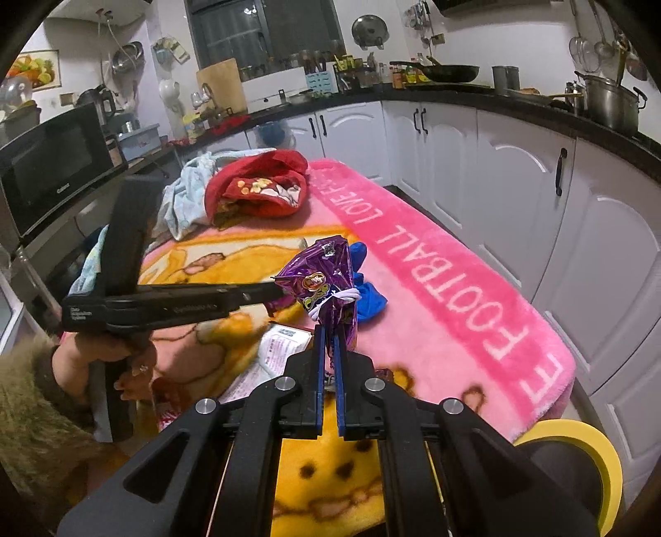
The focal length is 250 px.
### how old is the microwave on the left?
Can't tell its age from a photo.

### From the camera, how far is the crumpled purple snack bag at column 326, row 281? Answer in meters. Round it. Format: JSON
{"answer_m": 0.14}

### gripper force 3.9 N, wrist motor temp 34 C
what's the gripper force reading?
3.9 N

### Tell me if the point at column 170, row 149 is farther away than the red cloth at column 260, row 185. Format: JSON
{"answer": true}

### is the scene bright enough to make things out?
Yes, the kitchen is well lit and most things are easy to make out.

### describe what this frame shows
A gripper holds a shiny purple wrapper over a table with a pink and yellow blanket in a kitchen with white cabinets, while a hand holds another black gripper on the left.

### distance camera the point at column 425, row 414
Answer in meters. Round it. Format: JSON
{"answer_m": 0.07}

